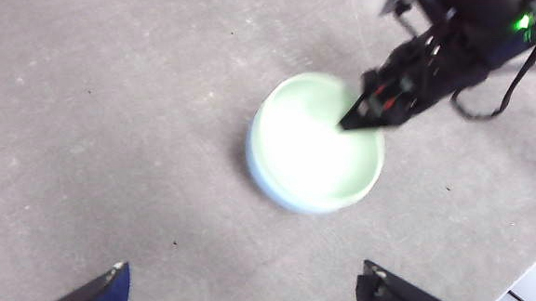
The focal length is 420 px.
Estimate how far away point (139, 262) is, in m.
0.454
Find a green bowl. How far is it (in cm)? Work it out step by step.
Pixel: (314, 166)
Opposite edges: (272, 93), (353, 203)
Size in pixels = sqrt((353 - 272)^2 + (203 - 93)^2) = 137 px
True size: about 14.8 cm
Depth = focal length * true size / size in pixels = 420 * 14.8 / 137 = 45.4 cm
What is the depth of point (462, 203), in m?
0.538
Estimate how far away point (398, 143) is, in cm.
57.5
